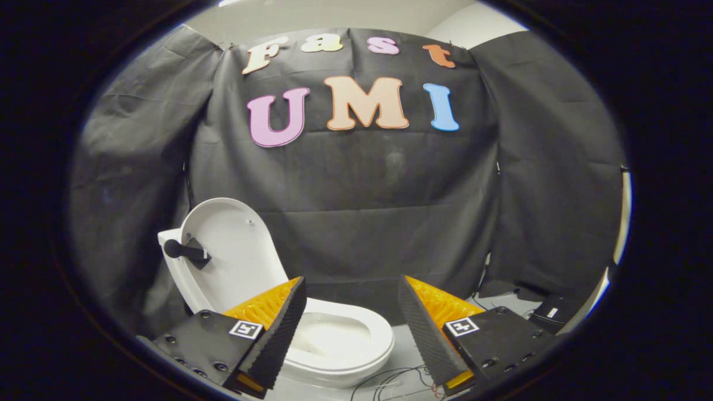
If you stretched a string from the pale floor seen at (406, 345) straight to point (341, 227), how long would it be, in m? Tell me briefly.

Approximately 0.655 m.

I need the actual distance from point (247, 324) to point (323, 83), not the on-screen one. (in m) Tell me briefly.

Somewhere around 0.899 m.

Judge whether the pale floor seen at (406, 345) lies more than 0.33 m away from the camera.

yes

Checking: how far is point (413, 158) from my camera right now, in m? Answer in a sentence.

The camera is 0.756 m from point (413, 158).

